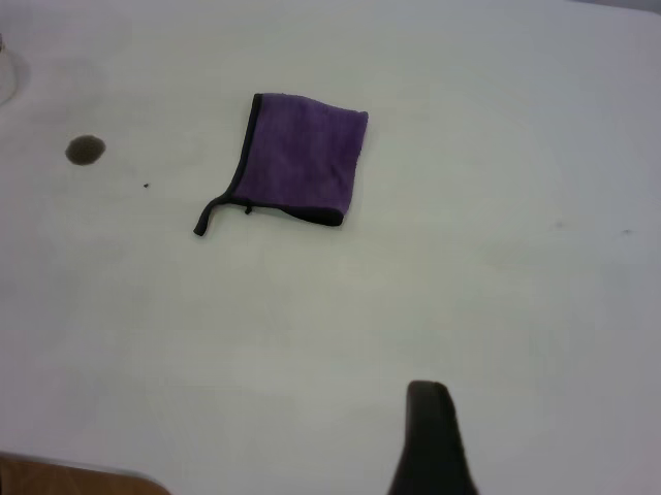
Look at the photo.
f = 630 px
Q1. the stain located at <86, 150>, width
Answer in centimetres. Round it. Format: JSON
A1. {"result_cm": 3}

